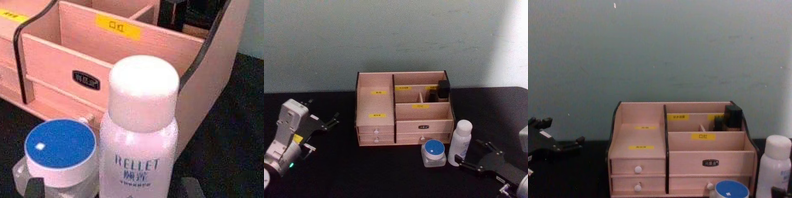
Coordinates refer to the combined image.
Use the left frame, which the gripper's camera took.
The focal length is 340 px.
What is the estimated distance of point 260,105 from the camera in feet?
1.281

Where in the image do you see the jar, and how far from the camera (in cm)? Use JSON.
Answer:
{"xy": [59, 164], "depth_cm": 23.4}

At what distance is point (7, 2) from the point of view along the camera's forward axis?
15.27 inches

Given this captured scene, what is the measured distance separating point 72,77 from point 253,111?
0.667ft

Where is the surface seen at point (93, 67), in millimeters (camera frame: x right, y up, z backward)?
(-33, 27, -282)

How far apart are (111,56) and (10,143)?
132 mm

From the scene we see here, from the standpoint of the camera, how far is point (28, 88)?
1.144 feet

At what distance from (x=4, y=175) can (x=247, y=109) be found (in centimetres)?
26.1

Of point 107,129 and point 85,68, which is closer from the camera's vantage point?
point 107,129

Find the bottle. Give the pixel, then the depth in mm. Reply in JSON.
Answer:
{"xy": [140, 159], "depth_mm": 177}

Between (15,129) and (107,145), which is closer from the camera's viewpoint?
(107,145)

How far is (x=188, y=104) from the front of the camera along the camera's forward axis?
28.2 centimetres

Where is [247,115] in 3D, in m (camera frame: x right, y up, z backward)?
(0.122, -0.017, -0.374)

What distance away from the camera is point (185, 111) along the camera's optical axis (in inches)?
11.09

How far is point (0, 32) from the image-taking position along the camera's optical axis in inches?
12.85

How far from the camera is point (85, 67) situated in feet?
0.940

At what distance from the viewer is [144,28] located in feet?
0.995

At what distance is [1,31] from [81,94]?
0.360ft
